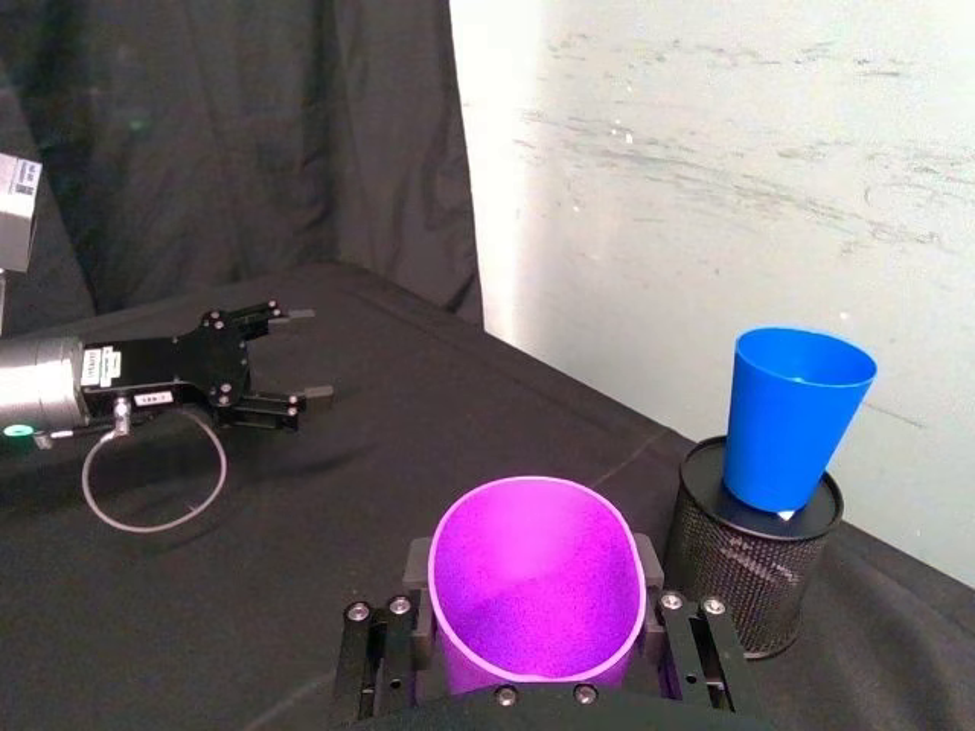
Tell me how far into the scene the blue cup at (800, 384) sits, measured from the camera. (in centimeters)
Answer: 26.4 centimeters
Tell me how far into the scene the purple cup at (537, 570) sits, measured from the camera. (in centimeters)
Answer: 17.4 centimeters
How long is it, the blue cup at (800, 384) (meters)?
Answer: 0.095 meters
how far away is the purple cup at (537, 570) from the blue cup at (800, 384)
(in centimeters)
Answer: 16.2 centimeters
